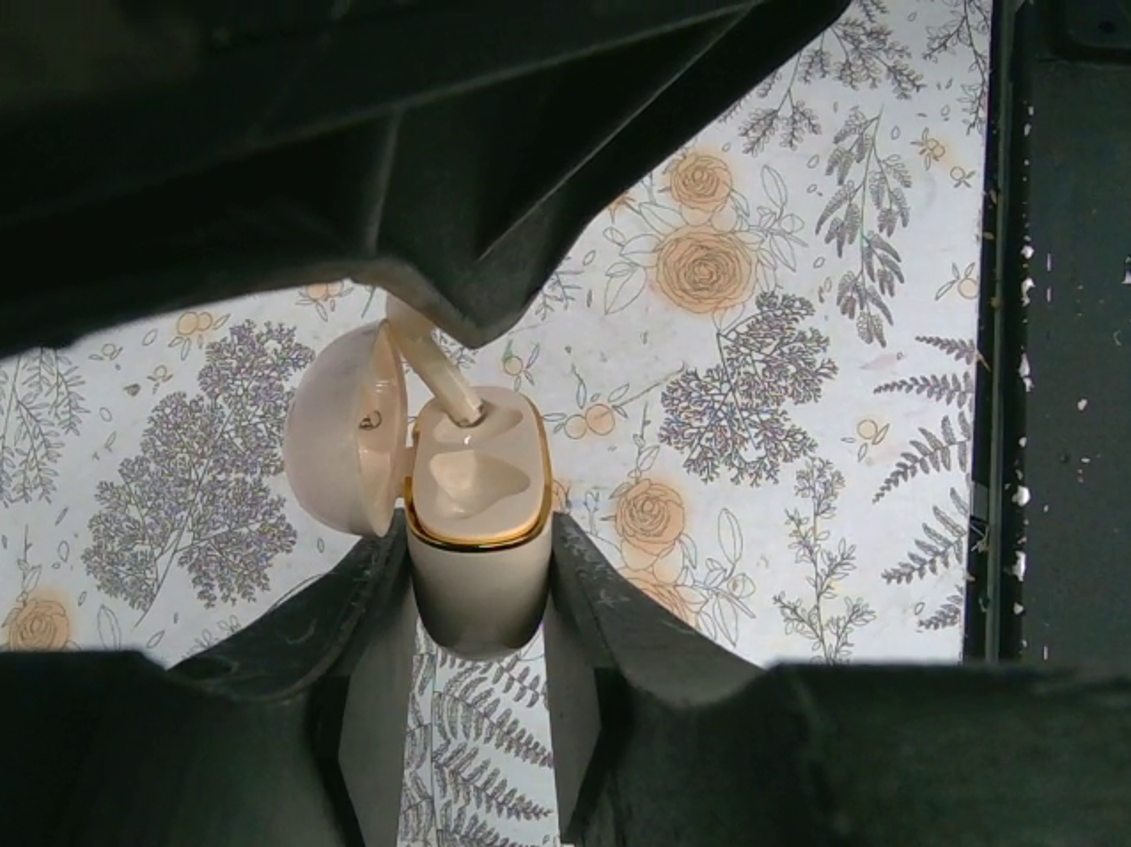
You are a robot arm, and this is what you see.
| width of the lid in scene (meters) | 0.018 |
